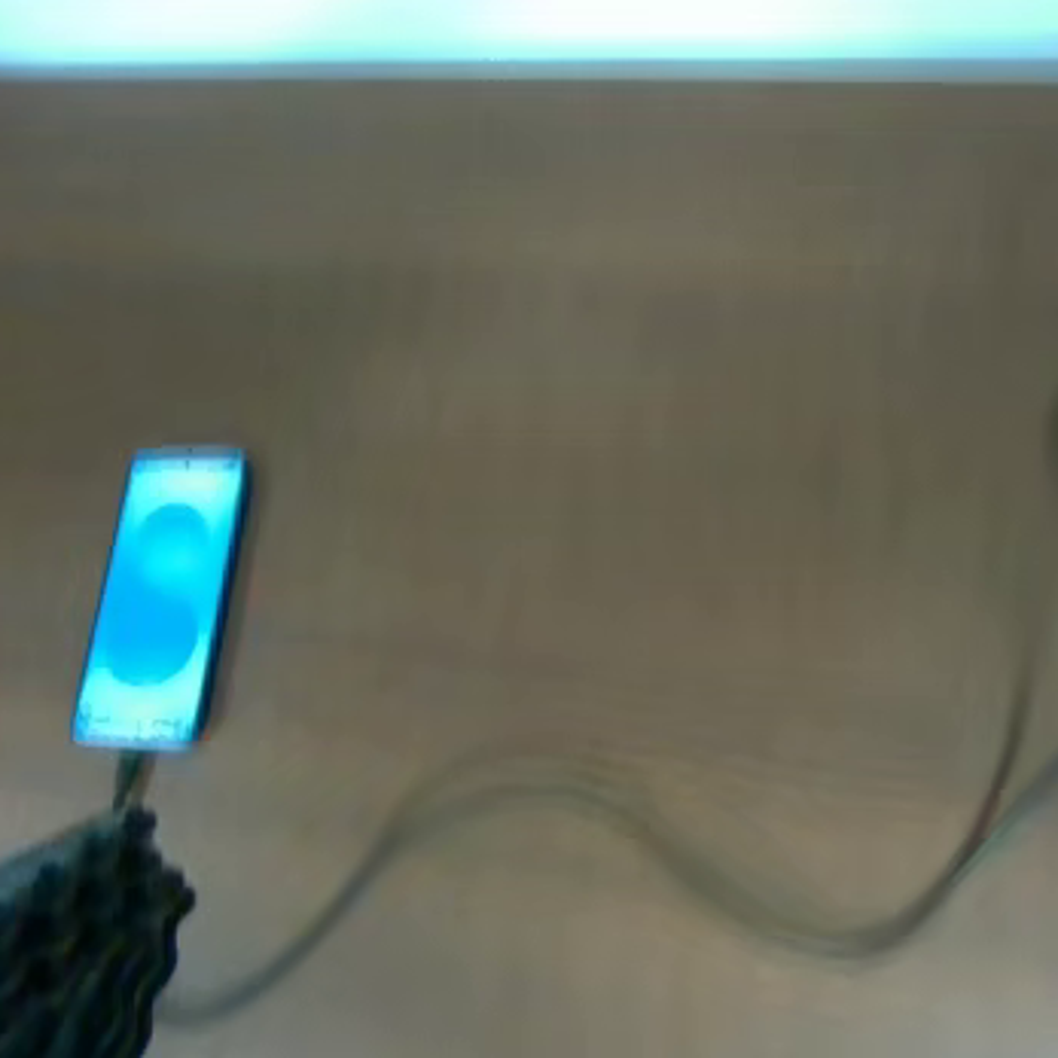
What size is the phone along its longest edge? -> It's 16.7 cm long.
